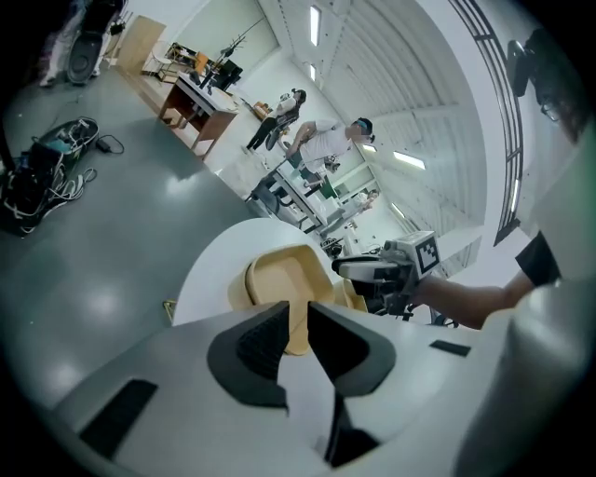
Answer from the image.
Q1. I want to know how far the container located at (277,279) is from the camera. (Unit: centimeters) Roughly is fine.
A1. It's about 22 centimeters away.

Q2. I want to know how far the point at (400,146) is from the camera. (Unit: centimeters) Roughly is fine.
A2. It's about 263 centimeters away.

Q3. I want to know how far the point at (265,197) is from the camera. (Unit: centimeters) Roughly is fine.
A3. It's about 136 centimeters away.

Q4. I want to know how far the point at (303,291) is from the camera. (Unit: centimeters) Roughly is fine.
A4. It's about 25 centimeters away.

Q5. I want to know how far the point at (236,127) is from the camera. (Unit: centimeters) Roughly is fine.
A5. It's about 259 centimeters away.

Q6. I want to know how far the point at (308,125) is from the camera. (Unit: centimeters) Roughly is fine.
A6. It's about 129 centimeters away.

